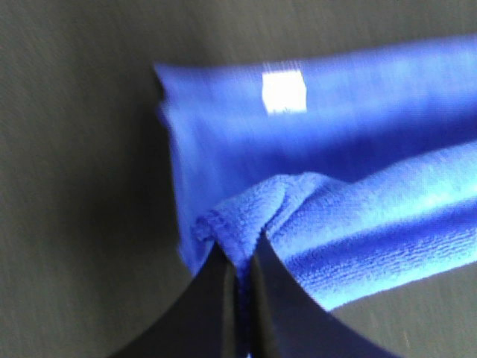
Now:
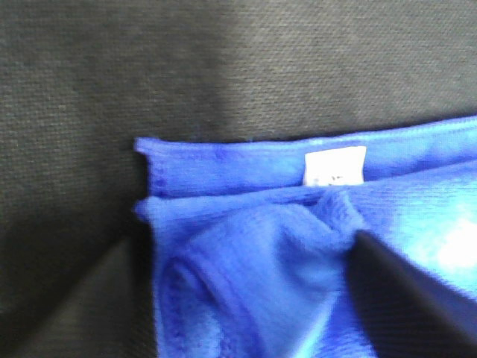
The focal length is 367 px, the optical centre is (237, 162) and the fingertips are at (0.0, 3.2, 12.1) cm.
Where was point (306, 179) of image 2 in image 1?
[263, 97]
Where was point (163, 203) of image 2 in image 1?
[178, 114]
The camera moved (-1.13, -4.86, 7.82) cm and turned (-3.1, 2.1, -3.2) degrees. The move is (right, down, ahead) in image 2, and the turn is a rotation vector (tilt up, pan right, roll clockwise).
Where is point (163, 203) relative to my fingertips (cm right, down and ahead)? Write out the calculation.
Same point in image 1: (178, 114)
Lens distortion: small
Without the rotation = (178, 114) rotated by (3.1, -2.1, 3.2) degrees = (167, 90)
Parallax in y = 90 − 203 = -113 px
Pixels from centre = 90 − 162 = -72 px
Depth = (focal length × move down − pixels from centre × move ahead) / parallax = (367 × (-4.86) − (-72) × 7.82) / (-113) = (-1783.62 − (-563.04)) / (-113) = -1220.58 / (-113) = 10.8 cm
Right of the camera = (x − centre x) × depth / focal length = (163 − 237) × 10.8 / 367 = -2.2 cm
Down from the camera = (y − centre y) × depth / focal length = (203 − 162) × 10.8 / 367 = 1.2 cm
From the fingertips = (right, down, depth) − fingertips = (-2.2, 1.2, 10.8) − (0.0, 3.2, 12.1) = (-2.2, -2.0, -1.3) cm
Between the fingers? no
